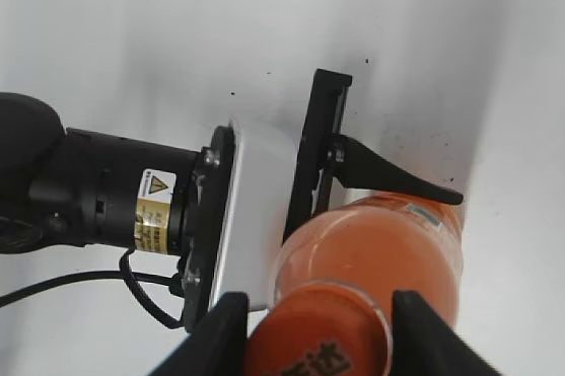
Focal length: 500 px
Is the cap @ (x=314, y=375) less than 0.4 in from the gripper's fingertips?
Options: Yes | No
No

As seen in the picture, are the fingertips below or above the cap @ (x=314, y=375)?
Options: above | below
above

